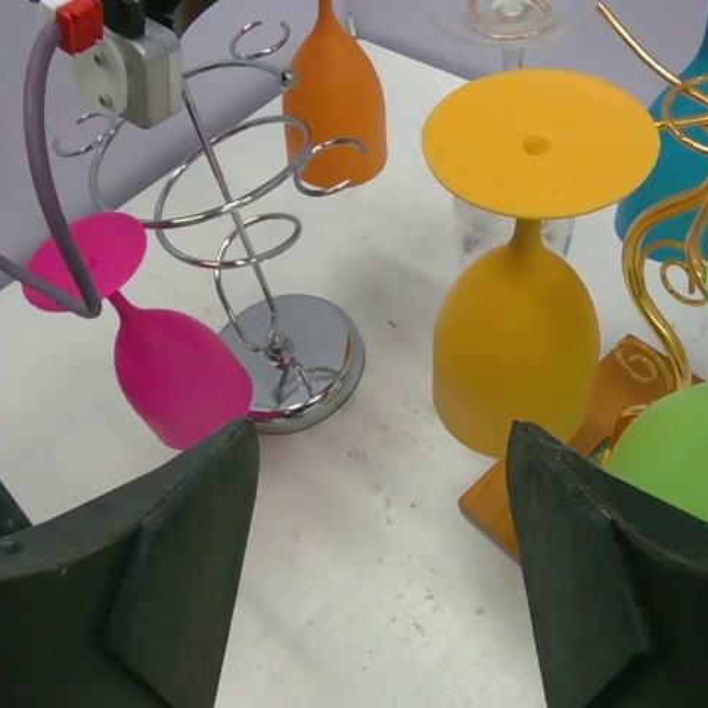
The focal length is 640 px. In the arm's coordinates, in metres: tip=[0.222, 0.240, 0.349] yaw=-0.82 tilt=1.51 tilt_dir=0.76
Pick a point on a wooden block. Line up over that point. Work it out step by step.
Wooden block: pixel (491, 519)
Where the gripper would land: (463, 689)
Offset right in the image ≈ 0.029 m
Offset up in the image ≈ 0.109 m
Image right, in the arm's axes = (cos(yaw), sin(yaw)) = (cos(-0.82), sin(-0.82)) = (0.682, -0.731)
Image up, in the arm's axes = (-sin(yaw), cos(yaw)) = (0.731, 0.682)
Move = offset right × image right + offset up × image up = 0.029 × (0.682, -0.731) + 0.109 × (0.731, 0.682) = (0.099, 0.053) m
Goal = tip + move = (0.222, 0.240) + (0.099, 0.053) = (0.321, 0.293) m
Distance to move = √(0.099² + 0.053²) = 0.112 m
Lined up already (within 0.02 m)? 0.112 ≥ 0.02, so no
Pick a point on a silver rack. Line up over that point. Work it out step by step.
Silver rack: pixel (304, 360)
Where the gripper would land: (463, 689)
Offset right in the image ≈ -0.125 m
Offset up in the image ≈ 0.269 m
Image right, in the arm's axes = (cos(yaw), sin(yaw)) = (cos(-0.82), sin(-0.82)) = (0.682, -0.731)
Image up, in the arm's axes = (-sin(yaw), cos(yaw)) = (0.731, 0.682)
Move = offset right × image right + offset up × image up = -0.125 × (0.682, -0.731) + 0.269 × (0.731, 0.682) = (0.111, 0.275) m
Goal = tip + move = (0.222, 0.240) + (0.111, 0.275) = (0.333, 0.515) m
Distance to move = √(0.111² + 0.275²) = 0.297 m
Lined up already (within 0.02 m)? 0.297 ≥ 0.02, so no
